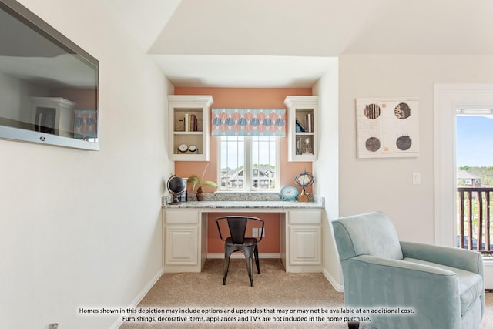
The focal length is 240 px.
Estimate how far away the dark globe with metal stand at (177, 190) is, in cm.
308.4
